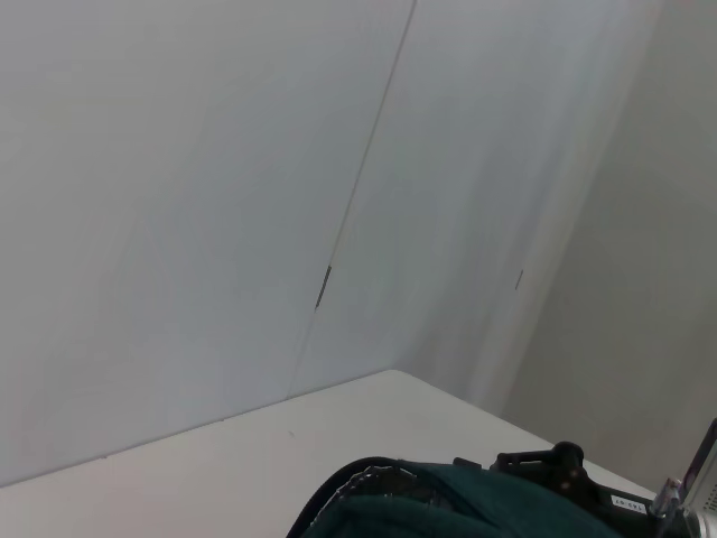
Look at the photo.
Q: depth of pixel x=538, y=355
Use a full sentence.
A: The camera is separated from pixel x=538, y=355 by 1683 millimetres.
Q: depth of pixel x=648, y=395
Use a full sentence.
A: The camera is separated from pixel x=648, y=395 by 1559 millimetres.
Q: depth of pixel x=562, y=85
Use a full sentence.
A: The camera is separated from pixel x=562, y=85 by 1090 millimetres.
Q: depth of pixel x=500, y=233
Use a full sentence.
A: The camera is separated from pixel x=500, y=233 by 1111 millimetres.
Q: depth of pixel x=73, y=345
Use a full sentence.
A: The camera is separated from pixel x=73, y=345 by 425 millimetres.
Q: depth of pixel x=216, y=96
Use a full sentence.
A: The camera is separated from pixel x=216, y=96 by 446 millimetres.
